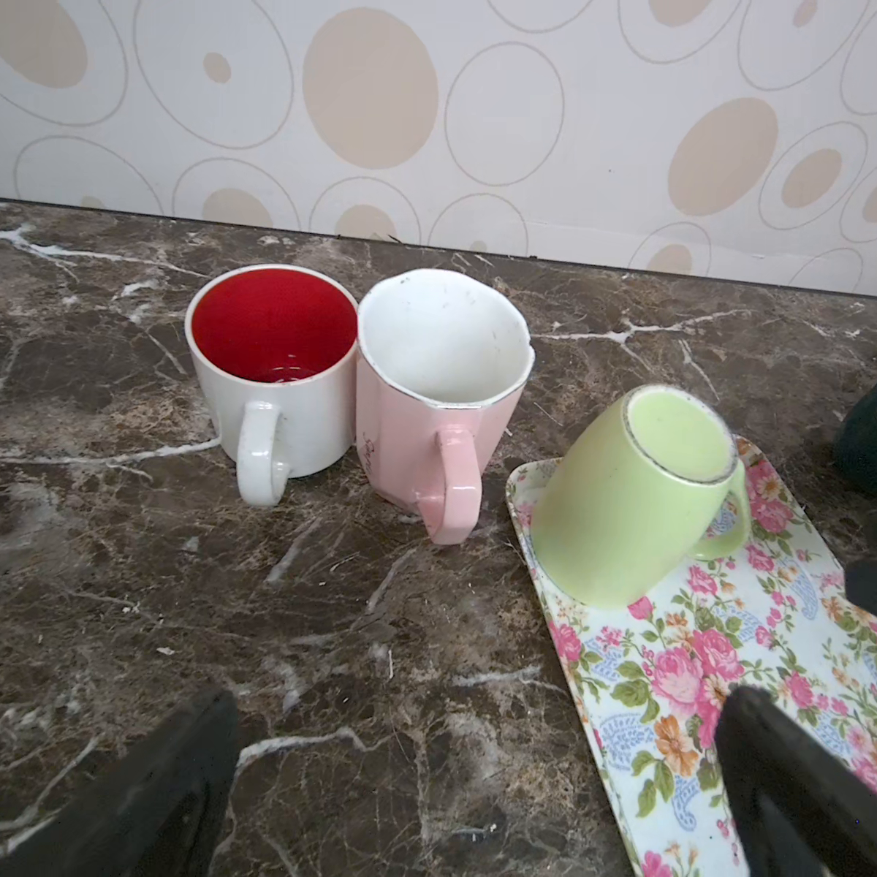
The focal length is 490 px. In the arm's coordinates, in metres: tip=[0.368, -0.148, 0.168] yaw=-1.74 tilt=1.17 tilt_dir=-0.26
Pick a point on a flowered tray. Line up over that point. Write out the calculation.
Flowered tray: at (748, 619)
Where the gripper would land: (399, 802)
Offset right in the image ≈ 0.203 m
Offset up in the image ≈ 0.089 m
Image right, in the arm's axes = (cos(yaw), sin(yaw)) = (cos(-1.74), sin(-1.74)) = (-0.168, -0.986)
Image up, in the arm's axes = (-sin(yaw), cos(yaw)) = (0.986, -0.168)
Move = offset right · image right + offset up · image up = 0.203 · (-0.168, -0.986) + 0.089 · (0.986, -0.168) = (0.054, -0.215) m
Target = tip + move = (0.368, -0.148) + (0.054, -0.215) = (0.422, -0.363) m
Length of the move = √(0.054² + (-0.215)²) = 0.222 m
Lined up before the move (within 0.02 m)? 0.222 ≥ 0.02, so no
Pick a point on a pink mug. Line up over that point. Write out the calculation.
Pink mug: at (441, 333)
Where the gripper would land: (399, 802)
Offset right in the image ≈ -0.006 m, after correcting for the viewing angle (in raw pixels, the point is right of the landing spot)
Offset up in the image ≈ 0.187 m
Image right, in the arm's axes = (cos(yaw), sin(yaw)) = (cos(-1.74), sin(-1.74)) = (-0.168, -0.986)
Image up, in the arm's axes = (-sin(yaw), cos(yaw)) = (0.986, -0.168)
Move = offset right · image right + offset up · image up = -0.006 · (-0.168, -0.986) + 0.187 · (0.986, -0.168) = (0.185, -0.025) m
Target = tip + move = (0.368, -0.148) + (0.185, -0.025) = (0.553, -0.173) m
Length of the move = √(0.185² + (-0.025)²) = 0.187 m
Lined up before the move (within 0.02 m)? 0.187 ≥ 0.02, so no
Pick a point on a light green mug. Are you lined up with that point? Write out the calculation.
Light green mug: at (651, 470)
Where the gripper would land: (399, 802)
Offset right in the image ≈ 0.089 m
Offset up in the image ≈ 0.105 m
Image right, in the arm's axes = (cos(yaw), sin(yaw)) = (cos(-1.74), sin(-1.74)) = (-0.168, -0.986)
Image up, in the arm's axes = (-sin(yaw), cos(yaw)) = (0.986, -0.168)
Move = offset right · image right + offset up · image up = 0.089 · (-0.168, -0.986) + 0.105 · (0.986, -0.168) = (0.089, -0.105) m
Target = tip + move = (0.368, -0.148) + (0.089, -0.105) = (0.457, -0.253) m
Length of the move = √(0.089² + (-0.105)²) = 0.138 m
Lined up (within 0.02 m)? 0.138 ≥ 0.02, so no
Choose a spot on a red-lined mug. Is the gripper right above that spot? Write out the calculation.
Red-lined mug: at (271, 318)
Where the gripper would land: (399, 802)
Offset right in the image ≈ -0.102 m
Offset up in the image ≈ 0.211 m
Image right, in the arm's axes = (cos(yaw), sin(yaw)) = (cos(-1.74), sin(-1.74)) = (-0.168, -0.986)
Image up, in the arm's axes = (-sin(yaw), cos(yaw)) = (0.986, -0.168)
Move = offset right · image right + offset up · image up = -0.102 · (-0.168, -0.986) + 0.211 · (0.986, -0.168) = (0.225, 0.065) m
Target = tip + move = (0.368, -0.148) + (0.225, 0.065) = (0.593, -0.083) m
Length of the move = √(0.225² + 0.065²) = 0.234 m
Lined up (within 0.02 m)? 0.234 ≥ 0.02, so no
